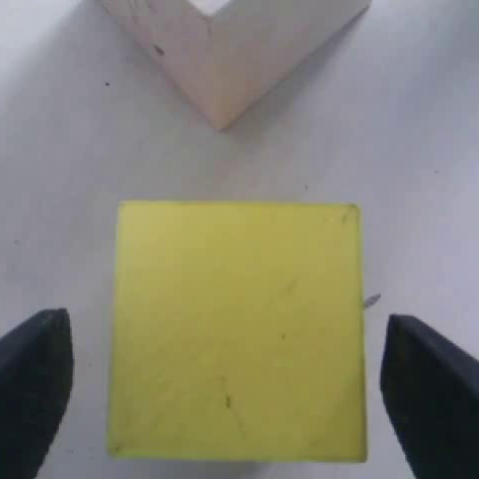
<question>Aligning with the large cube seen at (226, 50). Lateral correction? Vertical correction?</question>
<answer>0.002 m left and 0.067 m up, roughly.</answer>
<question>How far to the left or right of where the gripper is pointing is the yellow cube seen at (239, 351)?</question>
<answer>From here, 0.001 m right.</answer>
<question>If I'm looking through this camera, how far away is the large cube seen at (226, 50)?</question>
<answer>Maybe 0.131 m.</answer>
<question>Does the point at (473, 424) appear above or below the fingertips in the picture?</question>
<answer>The point at (473, 424) appears below the fingertips in the picture.</answer>
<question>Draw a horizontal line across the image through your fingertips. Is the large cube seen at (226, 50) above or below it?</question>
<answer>The large cube seen at (226, 50) appears above the fingertips in the image.</answer>
